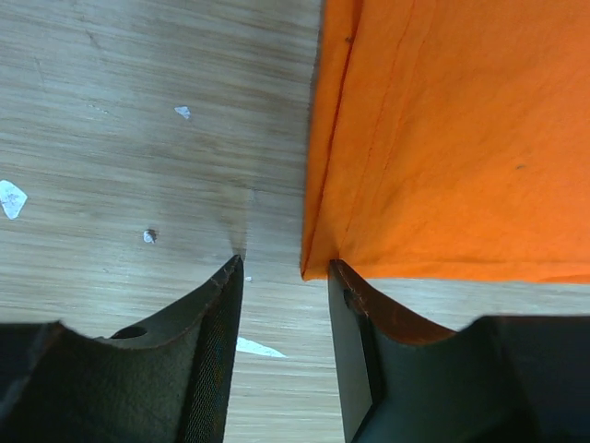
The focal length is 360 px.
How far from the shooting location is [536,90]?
0.378 ft

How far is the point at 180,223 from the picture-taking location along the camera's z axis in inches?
5.44

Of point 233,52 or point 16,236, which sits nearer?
point 233,52

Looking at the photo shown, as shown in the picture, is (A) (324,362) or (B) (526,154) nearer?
(B) (526,154)

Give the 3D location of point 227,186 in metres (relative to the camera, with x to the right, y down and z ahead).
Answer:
(-0.025, -0.013, 0.129)

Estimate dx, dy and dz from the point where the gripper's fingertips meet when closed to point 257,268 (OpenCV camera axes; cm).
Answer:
(-1.3, 0.1, 0.6)

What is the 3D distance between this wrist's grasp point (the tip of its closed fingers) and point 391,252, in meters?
0.045

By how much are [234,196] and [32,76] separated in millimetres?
69

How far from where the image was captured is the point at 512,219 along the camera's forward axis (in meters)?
0.148

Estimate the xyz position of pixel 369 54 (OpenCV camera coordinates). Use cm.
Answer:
(2.1, -4.9, 10.4)

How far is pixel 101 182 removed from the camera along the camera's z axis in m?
0.125

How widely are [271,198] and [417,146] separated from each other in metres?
0.055

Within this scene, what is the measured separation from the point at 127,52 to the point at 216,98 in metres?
0.027

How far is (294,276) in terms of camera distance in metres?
0.161

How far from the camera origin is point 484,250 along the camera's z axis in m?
0.158

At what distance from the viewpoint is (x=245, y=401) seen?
0.744ft

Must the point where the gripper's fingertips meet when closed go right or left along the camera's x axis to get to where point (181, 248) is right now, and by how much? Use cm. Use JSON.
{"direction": "left", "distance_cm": 4.3}

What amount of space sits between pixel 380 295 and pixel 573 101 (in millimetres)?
92

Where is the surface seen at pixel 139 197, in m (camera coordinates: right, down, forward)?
(-0.056, -0.009, 0.129)

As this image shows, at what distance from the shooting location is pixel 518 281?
0.577 ft

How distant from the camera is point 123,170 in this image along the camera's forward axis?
4.81 inches

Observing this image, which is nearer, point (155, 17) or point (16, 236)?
point (155, 17)

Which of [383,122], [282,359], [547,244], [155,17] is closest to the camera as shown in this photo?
[155,17]

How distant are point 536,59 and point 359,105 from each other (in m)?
0.055

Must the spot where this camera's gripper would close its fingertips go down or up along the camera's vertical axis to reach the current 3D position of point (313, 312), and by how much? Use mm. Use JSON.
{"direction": "down", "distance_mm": 25}

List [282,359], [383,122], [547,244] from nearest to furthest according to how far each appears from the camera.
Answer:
[383,122], [547,244], [282,359]

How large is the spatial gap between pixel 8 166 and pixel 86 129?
0.031 metres
